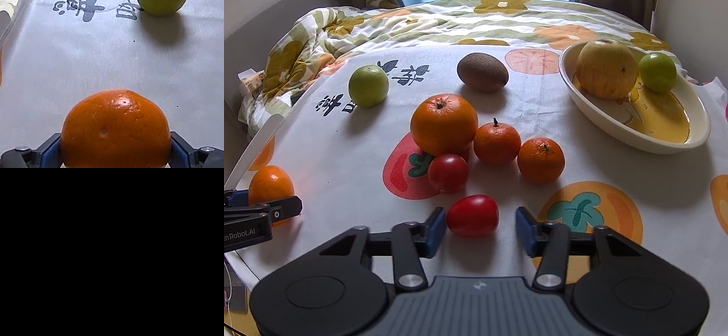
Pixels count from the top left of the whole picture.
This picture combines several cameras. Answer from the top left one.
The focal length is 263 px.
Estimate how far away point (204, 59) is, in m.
0.23
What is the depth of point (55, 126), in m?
0.18
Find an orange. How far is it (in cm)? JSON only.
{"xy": [115, 144], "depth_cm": 11.6}
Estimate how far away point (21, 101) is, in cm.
19.5
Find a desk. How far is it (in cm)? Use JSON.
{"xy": [120, 53], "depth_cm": 22.9}
